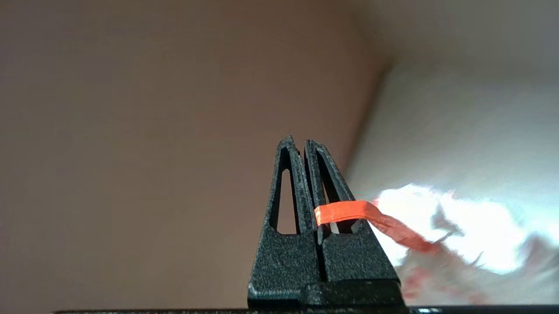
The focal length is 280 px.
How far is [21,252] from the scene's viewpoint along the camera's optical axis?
1.719 ft

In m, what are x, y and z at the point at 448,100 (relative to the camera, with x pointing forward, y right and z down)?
(0.946, 0.571, -0.194)

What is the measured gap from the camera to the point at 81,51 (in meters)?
0.47

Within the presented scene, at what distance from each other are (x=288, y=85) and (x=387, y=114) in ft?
1.51

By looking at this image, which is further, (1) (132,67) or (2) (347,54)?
(2) (347,54)

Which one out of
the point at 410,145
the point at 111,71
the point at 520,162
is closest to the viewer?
the point at 111,71

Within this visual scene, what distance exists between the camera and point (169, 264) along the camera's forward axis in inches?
28.21

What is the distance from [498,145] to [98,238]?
105.7cm

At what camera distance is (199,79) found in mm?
689

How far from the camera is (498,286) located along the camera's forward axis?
26.82 inches

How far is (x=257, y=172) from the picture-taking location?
2.782 ft

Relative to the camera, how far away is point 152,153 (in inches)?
25.64

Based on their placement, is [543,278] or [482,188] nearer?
[543,278]

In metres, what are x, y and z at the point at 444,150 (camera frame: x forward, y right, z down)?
(0.898, 0.528, -0.024)

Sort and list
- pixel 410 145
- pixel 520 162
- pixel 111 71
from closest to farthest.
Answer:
pixel 111 71
pixel 520 162
pixel 410 145

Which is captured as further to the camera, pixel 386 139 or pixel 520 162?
pixel 386 139

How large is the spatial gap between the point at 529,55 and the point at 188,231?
96.9 cm

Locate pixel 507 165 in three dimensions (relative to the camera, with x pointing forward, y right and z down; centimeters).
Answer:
(76.5, 62.4, 1.9)

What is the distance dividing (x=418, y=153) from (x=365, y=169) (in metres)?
0.20

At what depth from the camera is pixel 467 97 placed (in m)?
0.91

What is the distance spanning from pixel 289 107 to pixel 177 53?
14.55 inches

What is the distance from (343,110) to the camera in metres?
1.06

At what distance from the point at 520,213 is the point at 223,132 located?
2.592ft
